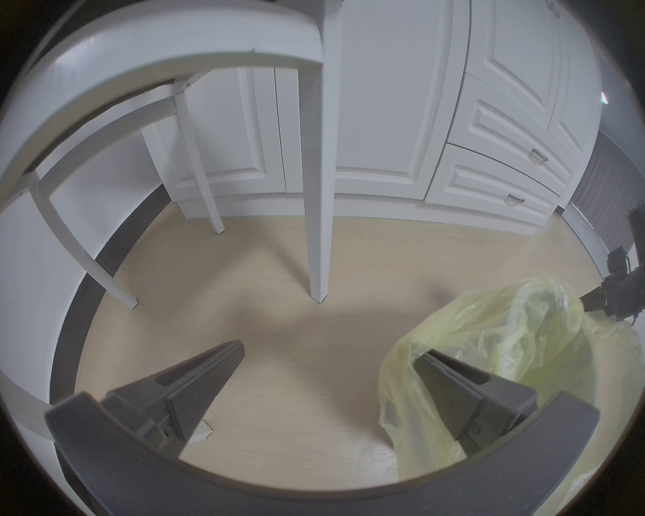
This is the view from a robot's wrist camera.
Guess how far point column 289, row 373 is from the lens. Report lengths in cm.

25.5 centimetres

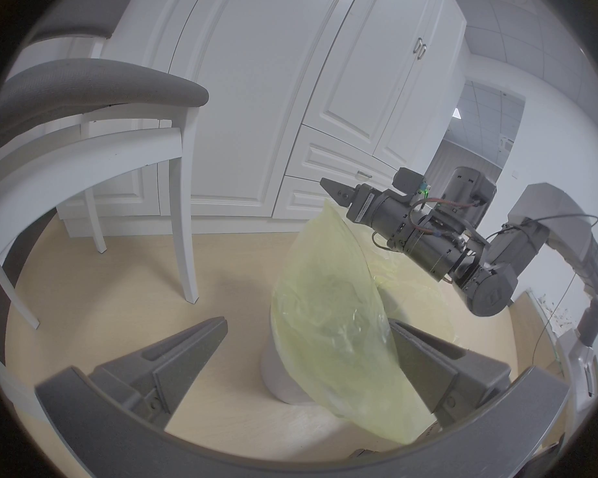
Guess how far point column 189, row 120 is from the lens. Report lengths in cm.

16.3 centimetres

